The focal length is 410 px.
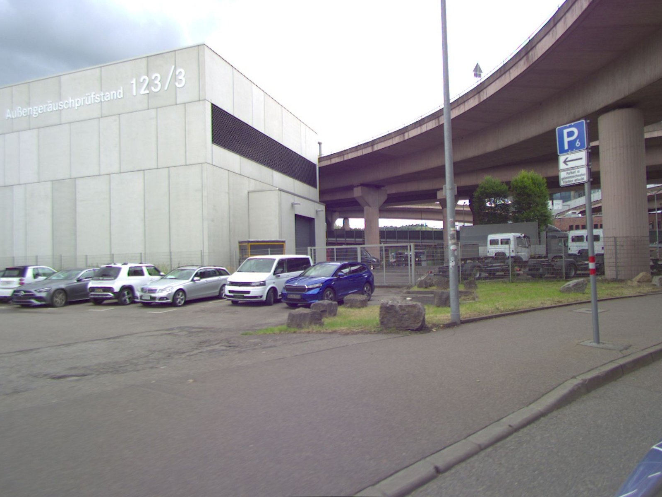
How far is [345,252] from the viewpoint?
941 inches

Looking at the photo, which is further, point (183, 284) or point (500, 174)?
point (500, 174)

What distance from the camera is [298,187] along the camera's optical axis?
44628mm

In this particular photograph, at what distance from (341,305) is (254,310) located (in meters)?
3.10

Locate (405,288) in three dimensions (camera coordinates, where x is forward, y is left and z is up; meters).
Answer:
(21.96, -3.97, -2.03)

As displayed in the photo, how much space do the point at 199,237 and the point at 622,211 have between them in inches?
1005

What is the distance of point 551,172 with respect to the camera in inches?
2224

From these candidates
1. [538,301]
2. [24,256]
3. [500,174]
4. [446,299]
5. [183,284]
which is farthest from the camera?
[500,174]

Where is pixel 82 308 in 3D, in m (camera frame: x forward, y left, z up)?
(15.10, 9.03, -2.11)

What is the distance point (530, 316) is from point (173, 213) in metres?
26.7

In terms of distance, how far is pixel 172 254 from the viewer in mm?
29654

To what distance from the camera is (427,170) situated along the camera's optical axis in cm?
4379

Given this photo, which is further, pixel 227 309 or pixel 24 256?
pixel 24 256

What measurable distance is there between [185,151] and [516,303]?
25823 millimetres

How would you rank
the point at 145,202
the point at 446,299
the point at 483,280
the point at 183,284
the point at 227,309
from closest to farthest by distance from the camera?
the point at 446,299 < the point at 227,309 < the point at 183,284 < the point at 483,280 < the point at 145,202

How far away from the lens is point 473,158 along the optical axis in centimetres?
3755

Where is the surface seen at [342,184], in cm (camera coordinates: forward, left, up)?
(5692, -158, 850)

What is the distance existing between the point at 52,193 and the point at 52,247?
421cm

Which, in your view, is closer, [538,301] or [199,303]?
[538,301]

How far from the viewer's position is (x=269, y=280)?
15.8m

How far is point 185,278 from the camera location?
16371 millimetres

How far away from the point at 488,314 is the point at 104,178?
31945mm

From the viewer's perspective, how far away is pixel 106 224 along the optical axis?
31.7 meters
